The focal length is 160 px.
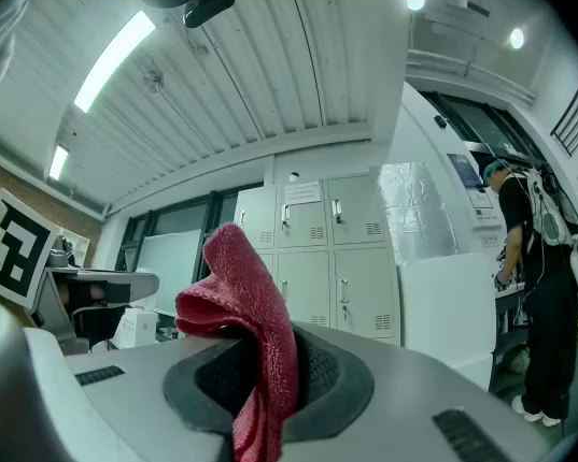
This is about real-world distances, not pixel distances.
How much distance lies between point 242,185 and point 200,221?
865mm

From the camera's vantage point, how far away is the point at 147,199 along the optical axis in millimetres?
2445

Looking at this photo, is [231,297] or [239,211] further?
[239,211]

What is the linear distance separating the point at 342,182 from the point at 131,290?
40.72 inches

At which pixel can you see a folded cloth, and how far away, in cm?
(277, 342), 6.7 cm

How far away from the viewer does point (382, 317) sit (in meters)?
0.625

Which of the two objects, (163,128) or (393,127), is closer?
(393,127)

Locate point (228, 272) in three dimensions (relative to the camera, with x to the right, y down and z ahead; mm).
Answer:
(-31, 22, 80)

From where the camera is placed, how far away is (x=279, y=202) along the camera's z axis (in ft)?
3.317

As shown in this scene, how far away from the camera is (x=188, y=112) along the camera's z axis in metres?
1.399

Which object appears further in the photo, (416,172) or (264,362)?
(416,172)

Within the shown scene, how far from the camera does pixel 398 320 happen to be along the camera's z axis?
1.965 ft

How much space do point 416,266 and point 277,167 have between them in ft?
5.251

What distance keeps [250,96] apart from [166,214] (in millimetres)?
2614

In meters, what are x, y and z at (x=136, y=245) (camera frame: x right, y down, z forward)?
(-3.059, 0.242, 2.474)

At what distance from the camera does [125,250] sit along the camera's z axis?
2.608 meters

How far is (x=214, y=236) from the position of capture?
0.282 ft

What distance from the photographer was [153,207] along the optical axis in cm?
266.9
